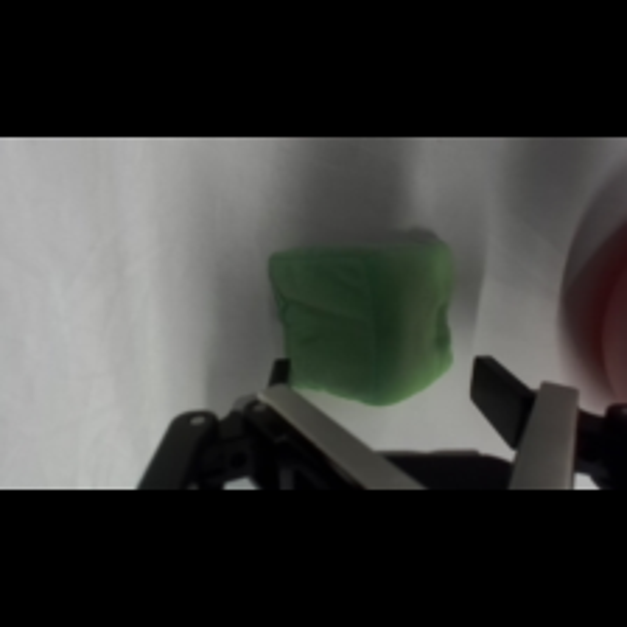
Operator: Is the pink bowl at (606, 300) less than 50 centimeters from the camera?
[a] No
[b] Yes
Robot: [b] Yes
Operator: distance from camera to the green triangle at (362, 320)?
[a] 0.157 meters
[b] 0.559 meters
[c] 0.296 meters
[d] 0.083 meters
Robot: [a] 0.157 meters
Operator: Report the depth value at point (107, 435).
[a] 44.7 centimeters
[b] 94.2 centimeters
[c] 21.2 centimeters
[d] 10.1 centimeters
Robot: [c] 21.2 centimeters
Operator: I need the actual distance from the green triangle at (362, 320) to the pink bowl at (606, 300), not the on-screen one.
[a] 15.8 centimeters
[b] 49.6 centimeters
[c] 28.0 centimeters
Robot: [a] 15.8 centimeters
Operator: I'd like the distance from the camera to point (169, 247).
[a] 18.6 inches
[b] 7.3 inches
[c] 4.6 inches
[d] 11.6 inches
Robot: [b] 7.3 inches
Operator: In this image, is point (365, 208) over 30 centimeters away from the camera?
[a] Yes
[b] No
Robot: [b] No
